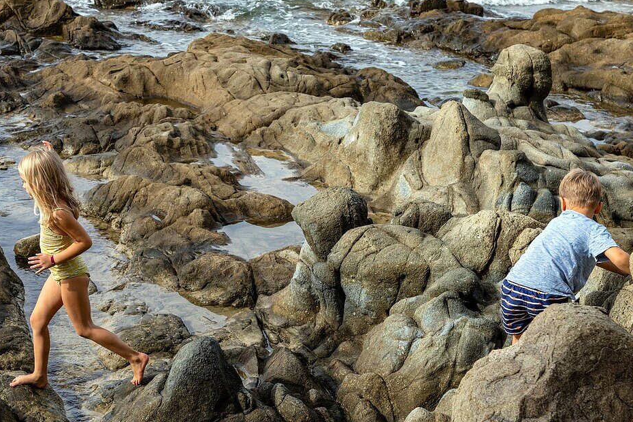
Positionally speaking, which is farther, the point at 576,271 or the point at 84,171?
the point at 84,171

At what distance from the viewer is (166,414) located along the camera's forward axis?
5595mm

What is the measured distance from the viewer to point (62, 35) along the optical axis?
2393 cm

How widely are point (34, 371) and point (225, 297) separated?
10.3 ft

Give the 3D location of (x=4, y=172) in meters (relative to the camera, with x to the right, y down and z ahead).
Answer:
(-5.28, -0.65, 12.89)

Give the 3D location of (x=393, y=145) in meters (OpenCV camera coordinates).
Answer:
(1.17, -0.99, 11.66)

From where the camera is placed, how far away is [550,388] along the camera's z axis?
3616 millimetres

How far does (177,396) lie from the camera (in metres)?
5.60

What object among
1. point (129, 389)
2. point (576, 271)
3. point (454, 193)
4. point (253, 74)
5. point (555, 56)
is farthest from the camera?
point (555, 56)

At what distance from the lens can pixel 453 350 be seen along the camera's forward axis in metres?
6.41

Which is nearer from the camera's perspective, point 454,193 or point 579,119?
point 454,193

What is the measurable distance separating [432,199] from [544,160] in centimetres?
171

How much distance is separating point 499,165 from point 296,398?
5.19m

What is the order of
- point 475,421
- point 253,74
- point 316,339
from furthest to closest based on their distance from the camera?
point 253,74 > point 316,339 > point 475,421

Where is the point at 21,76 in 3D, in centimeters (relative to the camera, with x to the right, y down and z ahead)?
(-696, -317, 1804)

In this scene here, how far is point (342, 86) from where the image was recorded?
16805mm

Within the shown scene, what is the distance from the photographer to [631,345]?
382 cm

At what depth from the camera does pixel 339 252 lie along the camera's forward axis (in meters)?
7.79

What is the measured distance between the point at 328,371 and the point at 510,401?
12.2 feet

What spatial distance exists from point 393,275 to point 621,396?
3876 millimetres

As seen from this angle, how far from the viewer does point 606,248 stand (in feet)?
16.5

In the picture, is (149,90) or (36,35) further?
(36,35)

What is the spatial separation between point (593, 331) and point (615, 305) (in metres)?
1.91
